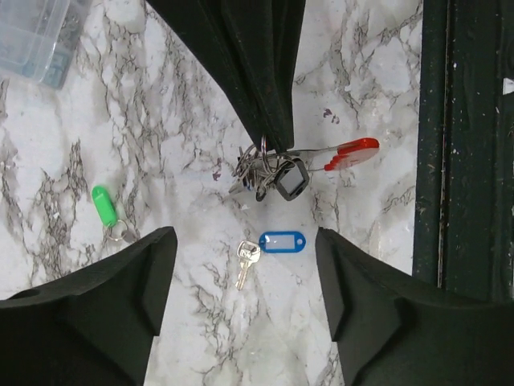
(1) Is it wrong to say that the loose silver key seen at (246,261) sits right of the red tag seen at (353,151) from the camera's point of view? Answer in JSON.
Solution: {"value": "yes"}
(2) Which direction, left or right as seen in the image, should the loose silver key seen at (246,261) be nudged to get it farther from the red tag seen at (353,151)? Answer in JSON.
Solution: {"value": "left"}
(3) Which is horizontally closer to the left edge of the image, the blue tag seen at (283,241) or the green-tagged key seen at (104,205)? Answer in JSON.
Solution: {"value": "the green-tagged key"}
(4) To push the green-tagged key seen at (104,205) off the nearer of the photo's left and right edges, which side of it do I poke, right or left? Answer in JSON.
Solution: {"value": "right"}
